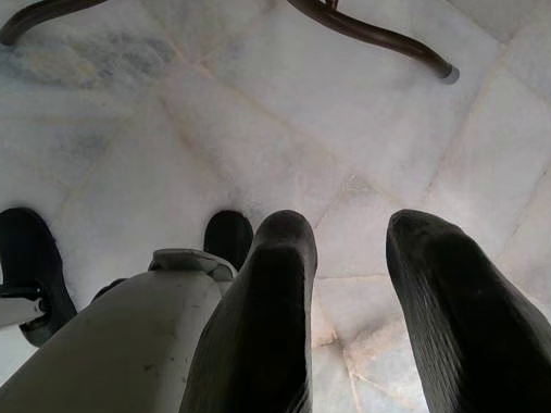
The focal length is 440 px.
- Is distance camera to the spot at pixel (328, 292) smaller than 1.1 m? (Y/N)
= Y
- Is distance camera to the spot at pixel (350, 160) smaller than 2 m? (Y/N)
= Y
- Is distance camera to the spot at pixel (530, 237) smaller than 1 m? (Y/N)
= Y
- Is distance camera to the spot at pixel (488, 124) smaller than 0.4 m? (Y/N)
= N
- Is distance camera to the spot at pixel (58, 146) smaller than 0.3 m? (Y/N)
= N
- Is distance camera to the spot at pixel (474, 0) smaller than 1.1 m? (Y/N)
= Y
